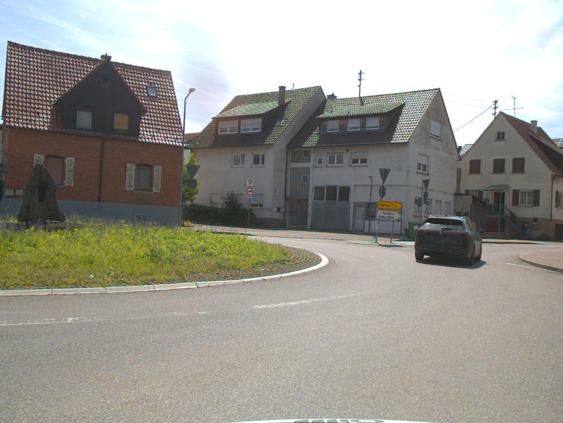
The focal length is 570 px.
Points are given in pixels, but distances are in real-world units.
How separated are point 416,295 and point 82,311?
18.3 ft

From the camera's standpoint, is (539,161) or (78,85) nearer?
(78,85)

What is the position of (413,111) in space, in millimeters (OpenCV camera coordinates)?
(9865, -7146, 42048)

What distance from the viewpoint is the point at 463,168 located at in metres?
51.6

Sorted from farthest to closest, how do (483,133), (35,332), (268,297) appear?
(483,133), (268,297), (35,332)

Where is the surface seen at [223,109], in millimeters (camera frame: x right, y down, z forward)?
(-5489, -9156, 53845)

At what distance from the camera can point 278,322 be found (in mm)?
7429

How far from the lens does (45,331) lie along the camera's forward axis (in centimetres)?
661

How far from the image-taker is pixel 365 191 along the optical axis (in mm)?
41738

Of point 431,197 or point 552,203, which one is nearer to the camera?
point 431,197

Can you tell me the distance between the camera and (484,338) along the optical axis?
22.4 feet

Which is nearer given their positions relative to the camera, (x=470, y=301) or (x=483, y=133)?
(x=470, y=301)

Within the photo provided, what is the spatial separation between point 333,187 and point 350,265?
108ft

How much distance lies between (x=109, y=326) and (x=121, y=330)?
0.32 metres

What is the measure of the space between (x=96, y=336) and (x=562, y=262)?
695 inches

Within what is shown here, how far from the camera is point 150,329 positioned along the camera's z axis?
23.0 feet

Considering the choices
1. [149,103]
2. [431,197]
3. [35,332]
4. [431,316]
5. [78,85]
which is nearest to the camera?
[35,332]

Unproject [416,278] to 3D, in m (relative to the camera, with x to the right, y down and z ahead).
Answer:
(2.96, 1.41, 12.38)

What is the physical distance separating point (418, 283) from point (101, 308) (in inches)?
255

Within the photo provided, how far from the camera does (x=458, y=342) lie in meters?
6.73

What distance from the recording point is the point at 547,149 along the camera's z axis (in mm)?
48792

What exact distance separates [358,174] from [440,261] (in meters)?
25.0

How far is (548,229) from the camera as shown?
46012 millimetres
